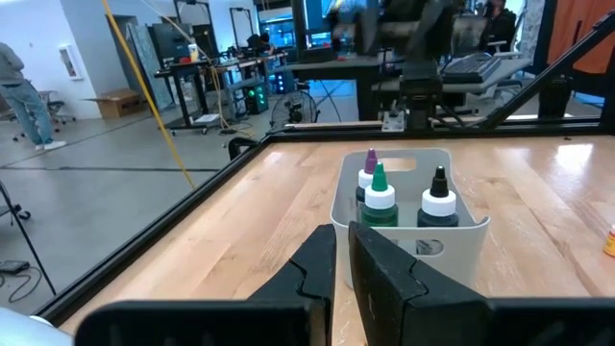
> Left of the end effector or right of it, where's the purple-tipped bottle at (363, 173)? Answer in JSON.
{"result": "right"}
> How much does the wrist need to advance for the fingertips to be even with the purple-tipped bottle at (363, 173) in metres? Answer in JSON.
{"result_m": 0.211}
